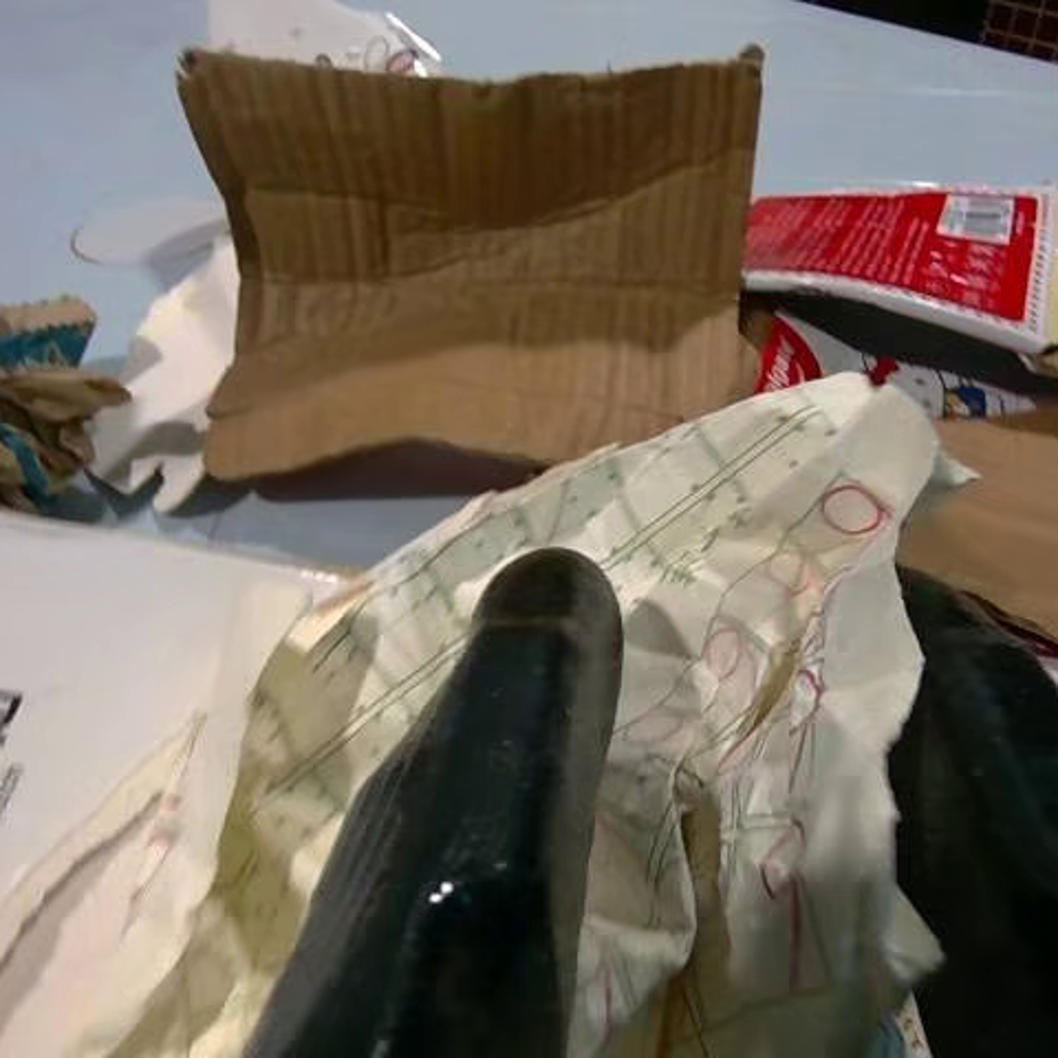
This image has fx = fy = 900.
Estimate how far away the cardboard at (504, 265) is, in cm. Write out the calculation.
True span ≈ 10.7 cm
Edges: (239, 265), (739, 265)
Span in the image = 739 - 239 = 500 px
Distance = focal length × true span / span in the image = 900 × 10.7 / 500 = 19.3 cm
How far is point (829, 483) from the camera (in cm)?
12.0
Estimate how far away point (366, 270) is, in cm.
19.4
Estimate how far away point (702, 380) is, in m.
0.184
